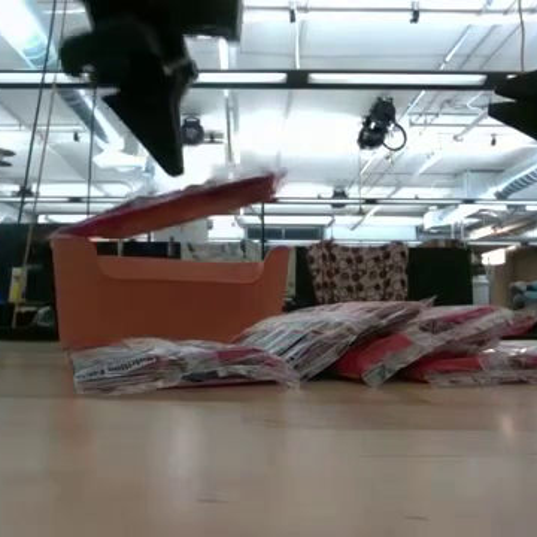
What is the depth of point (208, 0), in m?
0.331
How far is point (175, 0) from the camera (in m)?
0.330
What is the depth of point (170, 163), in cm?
38.1
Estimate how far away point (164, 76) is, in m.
0.335
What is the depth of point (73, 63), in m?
0.282
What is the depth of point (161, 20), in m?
0.332
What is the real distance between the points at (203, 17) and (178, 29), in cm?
3.1
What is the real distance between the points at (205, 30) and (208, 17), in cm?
2.3
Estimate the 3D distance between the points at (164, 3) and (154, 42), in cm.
7.2
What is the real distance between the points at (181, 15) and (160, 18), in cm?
1.5
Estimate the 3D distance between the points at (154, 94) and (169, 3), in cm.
6.1
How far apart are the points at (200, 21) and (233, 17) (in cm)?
2.3
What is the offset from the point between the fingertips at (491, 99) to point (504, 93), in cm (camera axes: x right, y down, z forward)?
0.0, 0.3, -2.2
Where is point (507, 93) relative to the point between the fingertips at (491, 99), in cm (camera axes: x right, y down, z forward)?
0.1, 0.3, -2.3
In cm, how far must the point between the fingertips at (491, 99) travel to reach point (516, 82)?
2.6
